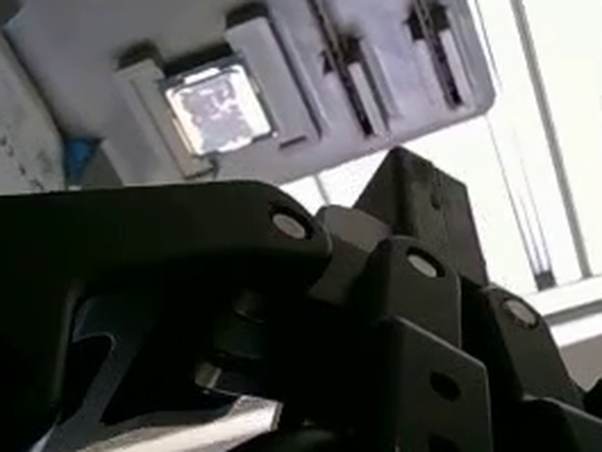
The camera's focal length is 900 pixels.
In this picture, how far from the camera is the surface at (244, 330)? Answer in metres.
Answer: Approx. 0.108 m
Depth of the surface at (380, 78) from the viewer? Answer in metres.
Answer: Approx. 0.357 m
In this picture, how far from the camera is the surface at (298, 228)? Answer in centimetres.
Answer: Approx. 11.7 cm
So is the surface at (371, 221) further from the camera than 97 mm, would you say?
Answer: Yes
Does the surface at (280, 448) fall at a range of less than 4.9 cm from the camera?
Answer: No
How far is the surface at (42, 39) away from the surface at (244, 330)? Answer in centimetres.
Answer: Approx. 27.9 cm
